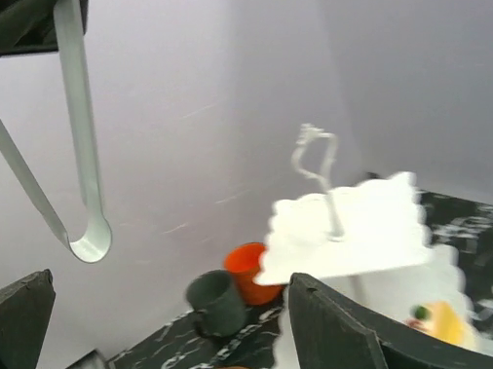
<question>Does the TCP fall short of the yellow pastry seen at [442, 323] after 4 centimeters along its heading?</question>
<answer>Yes.</answer>
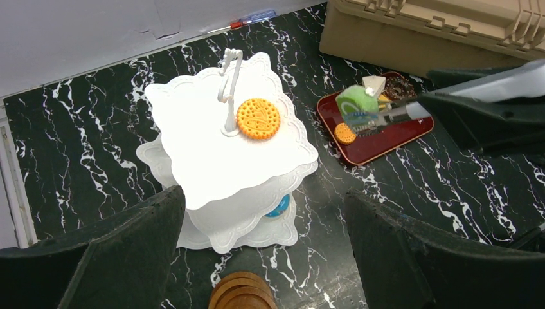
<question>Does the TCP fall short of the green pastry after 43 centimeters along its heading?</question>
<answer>No.</answer>
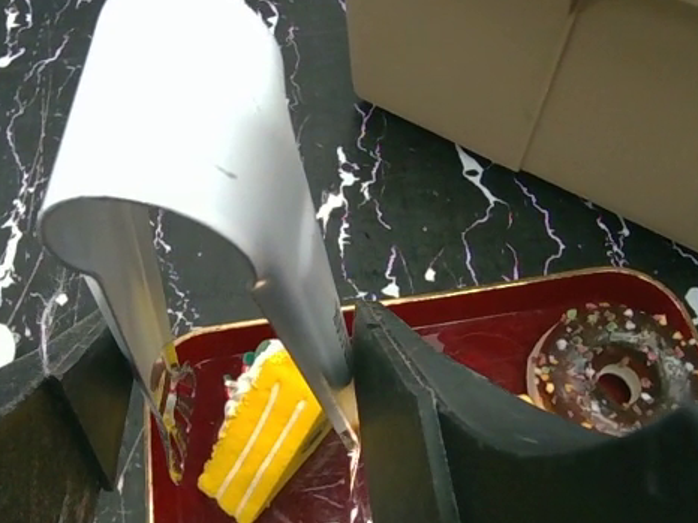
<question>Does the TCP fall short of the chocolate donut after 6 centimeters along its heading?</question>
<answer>No.</answer>
